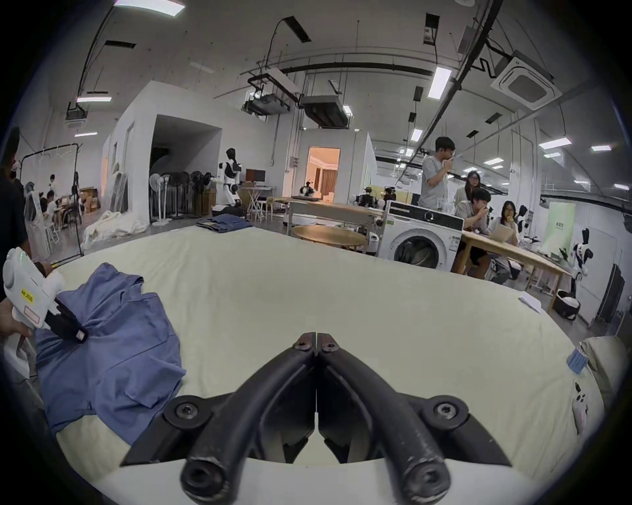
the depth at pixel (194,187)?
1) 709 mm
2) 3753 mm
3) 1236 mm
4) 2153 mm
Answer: 2)
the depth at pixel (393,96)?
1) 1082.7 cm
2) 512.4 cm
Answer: 2)
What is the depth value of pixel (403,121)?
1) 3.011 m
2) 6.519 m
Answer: 2)
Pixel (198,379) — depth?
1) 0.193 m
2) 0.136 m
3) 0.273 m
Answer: 1)
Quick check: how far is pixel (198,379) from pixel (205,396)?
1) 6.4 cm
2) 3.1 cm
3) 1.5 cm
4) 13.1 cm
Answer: 2)
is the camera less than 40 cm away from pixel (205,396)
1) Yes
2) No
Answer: 1)
